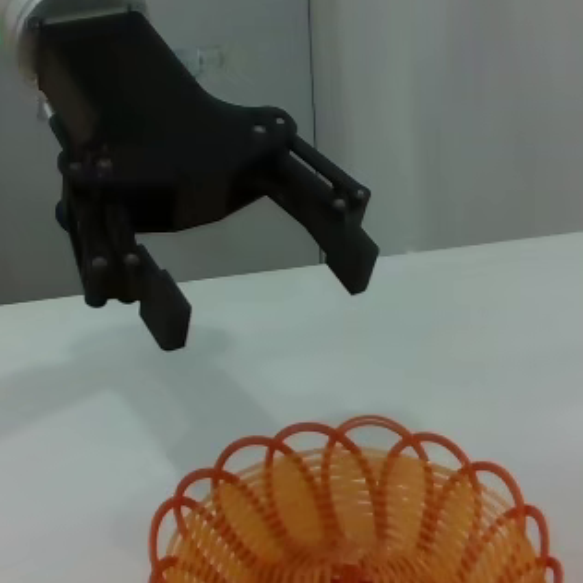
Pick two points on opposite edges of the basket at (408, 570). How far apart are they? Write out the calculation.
Actual size: about 16.4 cm
Endpoints: (152, 570), (559, 570)
Size in the image = 559 - 152 = 407 px
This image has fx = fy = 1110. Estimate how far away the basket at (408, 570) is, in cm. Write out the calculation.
Depth = focal length * actual size / size in the image = 1110 * 16.4 / 407 = 44.7 cm
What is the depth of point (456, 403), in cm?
60.0
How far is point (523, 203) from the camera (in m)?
1.081
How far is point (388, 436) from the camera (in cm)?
57.0
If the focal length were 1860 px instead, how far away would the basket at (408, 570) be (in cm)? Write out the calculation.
Depth = focal length * actual size / size in the image = 1860 * 16.4 / 407 = 74.9 cm
